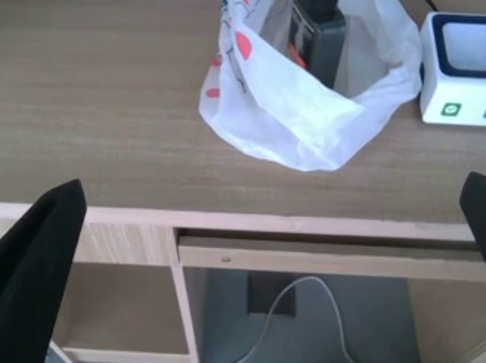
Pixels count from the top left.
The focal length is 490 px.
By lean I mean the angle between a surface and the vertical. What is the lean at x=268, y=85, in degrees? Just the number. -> 11
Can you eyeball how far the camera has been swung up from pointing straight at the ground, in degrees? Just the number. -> 38
